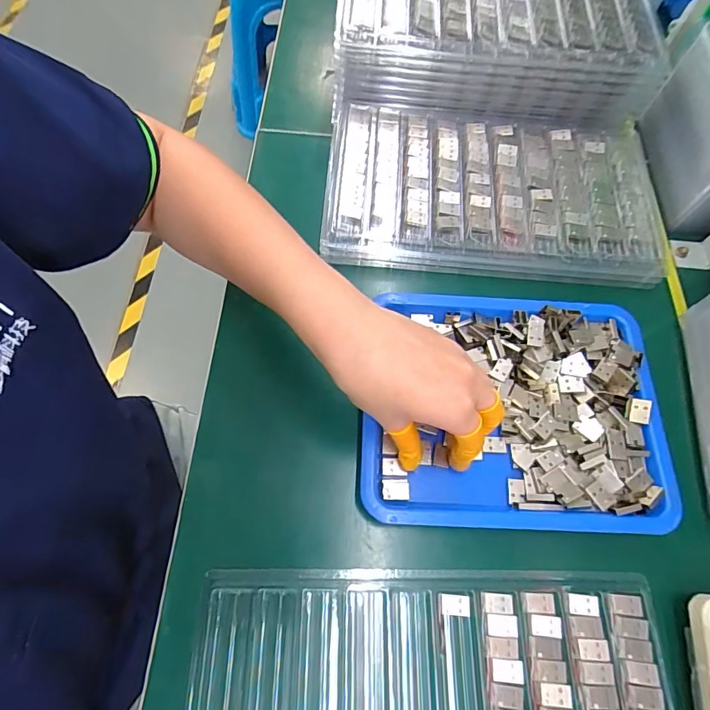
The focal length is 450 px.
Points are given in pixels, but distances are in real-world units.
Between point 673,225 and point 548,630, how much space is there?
0.37 metres

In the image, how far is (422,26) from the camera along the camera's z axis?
1.330 ft

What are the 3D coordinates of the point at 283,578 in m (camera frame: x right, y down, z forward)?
(-0.047, 0.147, 0.299)

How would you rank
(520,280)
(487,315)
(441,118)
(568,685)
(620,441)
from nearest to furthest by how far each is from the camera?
1. (568,685)
2. (620,441)
3. (487,315)
4. (520,280)
5. (441,118)

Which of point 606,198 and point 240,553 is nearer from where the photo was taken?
point 240,553

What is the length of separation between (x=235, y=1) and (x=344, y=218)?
48.49 inches

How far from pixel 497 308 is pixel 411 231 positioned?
0.10 meters

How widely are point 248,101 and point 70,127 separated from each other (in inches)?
54.32

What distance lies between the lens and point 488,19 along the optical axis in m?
0.41

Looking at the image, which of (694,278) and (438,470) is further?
(694,278)

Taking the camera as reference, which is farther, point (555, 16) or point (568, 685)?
point (555, 16)

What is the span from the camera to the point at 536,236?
0.40m

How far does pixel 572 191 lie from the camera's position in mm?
411

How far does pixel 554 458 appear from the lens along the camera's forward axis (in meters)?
0.32

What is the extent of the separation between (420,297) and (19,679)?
32.1 cm

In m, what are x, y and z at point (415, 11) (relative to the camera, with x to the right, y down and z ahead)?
(0.055, -0.311, 0.412)

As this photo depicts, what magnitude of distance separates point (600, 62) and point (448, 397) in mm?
356

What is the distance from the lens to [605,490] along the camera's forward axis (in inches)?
12.27

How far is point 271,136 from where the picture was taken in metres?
0.47

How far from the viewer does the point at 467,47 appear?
1.295ft

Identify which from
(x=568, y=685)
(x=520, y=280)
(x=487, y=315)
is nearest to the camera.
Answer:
(x=568, y=685)

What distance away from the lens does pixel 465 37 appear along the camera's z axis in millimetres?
410

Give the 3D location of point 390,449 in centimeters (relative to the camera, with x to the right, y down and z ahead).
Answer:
(2.6, 6.9, 33.1)
